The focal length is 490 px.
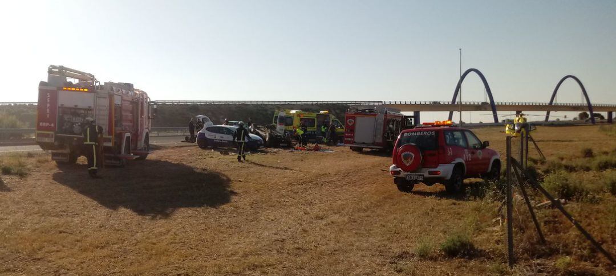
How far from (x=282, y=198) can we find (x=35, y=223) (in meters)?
5.47

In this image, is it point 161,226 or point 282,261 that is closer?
point 282,261

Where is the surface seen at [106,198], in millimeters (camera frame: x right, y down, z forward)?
(-4616, 1397, 11273)

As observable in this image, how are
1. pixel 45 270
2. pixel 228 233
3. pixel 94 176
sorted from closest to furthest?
pixel 45 270 → pixel 228 233 → pixel 94 176

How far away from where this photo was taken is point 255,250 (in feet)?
24.4

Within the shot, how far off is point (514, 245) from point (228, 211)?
19.1ft

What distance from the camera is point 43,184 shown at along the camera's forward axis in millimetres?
13094

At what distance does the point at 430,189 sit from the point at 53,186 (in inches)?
386

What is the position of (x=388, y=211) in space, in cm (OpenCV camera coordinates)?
(168, 155, 1032)

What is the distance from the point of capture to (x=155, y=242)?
7742 millimetres

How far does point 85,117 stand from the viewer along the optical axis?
627 inches

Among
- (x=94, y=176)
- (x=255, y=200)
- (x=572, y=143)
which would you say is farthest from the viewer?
(x=572, y=143)

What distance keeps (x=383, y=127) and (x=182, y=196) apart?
54.9 ft

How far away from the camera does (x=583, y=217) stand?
702 cm

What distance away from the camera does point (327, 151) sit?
27922 millimetres

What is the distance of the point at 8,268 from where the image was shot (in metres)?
6.25

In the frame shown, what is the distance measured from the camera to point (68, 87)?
15.8 metres

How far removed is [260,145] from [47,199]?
17.0m

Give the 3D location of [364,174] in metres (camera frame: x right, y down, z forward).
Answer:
(1.92, 1.26, 16.67)

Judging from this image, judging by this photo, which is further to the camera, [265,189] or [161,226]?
[265,189]

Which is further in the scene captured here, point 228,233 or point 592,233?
point 228,233

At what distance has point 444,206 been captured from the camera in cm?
1025

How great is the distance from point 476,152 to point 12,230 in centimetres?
1061
